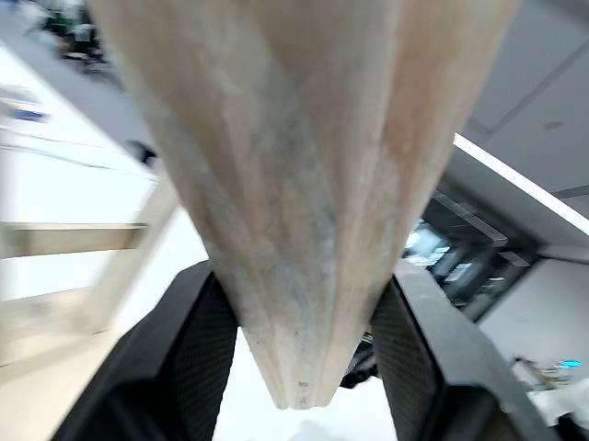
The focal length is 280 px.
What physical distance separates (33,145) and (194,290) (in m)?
0.72

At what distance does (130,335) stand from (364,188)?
0.182 ft

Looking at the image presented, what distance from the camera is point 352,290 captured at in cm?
6.8

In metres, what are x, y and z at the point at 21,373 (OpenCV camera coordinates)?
(-0.244, 0.117, 0.239)

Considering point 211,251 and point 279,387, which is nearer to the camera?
point 211,251

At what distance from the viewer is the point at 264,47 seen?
3.8 cm

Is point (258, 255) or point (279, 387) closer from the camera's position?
point (258, 255)

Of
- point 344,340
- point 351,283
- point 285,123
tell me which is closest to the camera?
point 285,123

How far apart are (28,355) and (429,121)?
366 mm

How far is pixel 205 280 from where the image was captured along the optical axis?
70 mm

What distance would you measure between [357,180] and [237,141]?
0.072 feet

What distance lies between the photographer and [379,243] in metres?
0.06

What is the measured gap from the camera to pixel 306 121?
1.72 inches

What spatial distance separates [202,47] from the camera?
38mm

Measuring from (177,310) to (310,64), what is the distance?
0.05m

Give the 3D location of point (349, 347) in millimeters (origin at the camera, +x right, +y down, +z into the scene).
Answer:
(17, 37, 95)

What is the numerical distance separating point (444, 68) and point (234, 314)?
2.95 inches

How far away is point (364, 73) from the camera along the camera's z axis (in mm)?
39

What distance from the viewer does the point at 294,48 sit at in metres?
0.04

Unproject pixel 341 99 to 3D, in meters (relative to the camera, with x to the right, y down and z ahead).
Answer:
(0.006, -0.021, 0.041)

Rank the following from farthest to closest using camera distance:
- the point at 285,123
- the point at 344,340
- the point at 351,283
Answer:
1. the point at 344,340
2. the point at 351,283
3. the point at 285,123

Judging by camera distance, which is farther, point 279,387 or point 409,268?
point 279,387

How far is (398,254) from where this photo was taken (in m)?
0.07
